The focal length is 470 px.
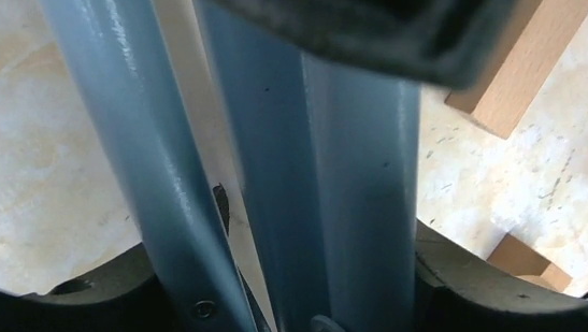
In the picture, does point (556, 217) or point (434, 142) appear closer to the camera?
point (434, 142)

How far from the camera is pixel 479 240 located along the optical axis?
0.216 metres

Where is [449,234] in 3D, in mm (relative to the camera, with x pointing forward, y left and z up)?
(206, -69, -30)

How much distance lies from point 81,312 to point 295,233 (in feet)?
0.120

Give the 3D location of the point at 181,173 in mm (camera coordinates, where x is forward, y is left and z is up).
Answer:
(67, 16, -1)

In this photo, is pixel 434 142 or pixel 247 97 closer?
pixel 247 97

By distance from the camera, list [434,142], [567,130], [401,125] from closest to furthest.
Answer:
[401,125], [434,142], [567,130]

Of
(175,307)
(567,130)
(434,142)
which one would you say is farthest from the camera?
(567,130)

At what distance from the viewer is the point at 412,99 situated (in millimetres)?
55

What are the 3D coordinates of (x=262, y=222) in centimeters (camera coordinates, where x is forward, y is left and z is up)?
(7.9, 0.5, -0.9)

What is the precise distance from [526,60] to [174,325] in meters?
0.148

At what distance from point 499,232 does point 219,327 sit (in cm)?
17.7

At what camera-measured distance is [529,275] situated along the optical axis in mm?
208

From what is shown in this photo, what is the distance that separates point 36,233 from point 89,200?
1.7 centimetres

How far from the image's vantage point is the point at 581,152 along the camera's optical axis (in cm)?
22.0

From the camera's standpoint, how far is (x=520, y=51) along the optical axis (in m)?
0.160

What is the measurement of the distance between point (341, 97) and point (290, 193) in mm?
23

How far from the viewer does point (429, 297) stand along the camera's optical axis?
3.10 inches

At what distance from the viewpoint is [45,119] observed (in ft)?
0.403

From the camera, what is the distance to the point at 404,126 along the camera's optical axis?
0.056 metres

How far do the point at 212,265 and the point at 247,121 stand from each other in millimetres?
24

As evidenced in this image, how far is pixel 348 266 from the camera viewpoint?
0.069 m
